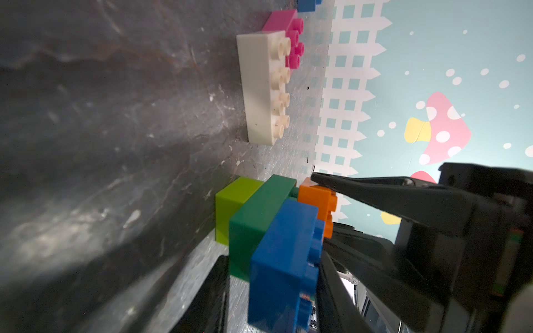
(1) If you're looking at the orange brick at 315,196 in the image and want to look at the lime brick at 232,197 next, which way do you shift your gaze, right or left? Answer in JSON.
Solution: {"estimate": "left"}
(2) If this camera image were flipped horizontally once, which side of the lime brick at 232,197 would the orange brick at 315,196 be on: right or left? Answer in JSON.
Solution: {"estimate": "left"}
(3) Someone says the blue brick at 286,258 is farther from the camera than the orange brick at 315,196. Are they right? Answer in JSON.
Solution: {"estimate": "no"}
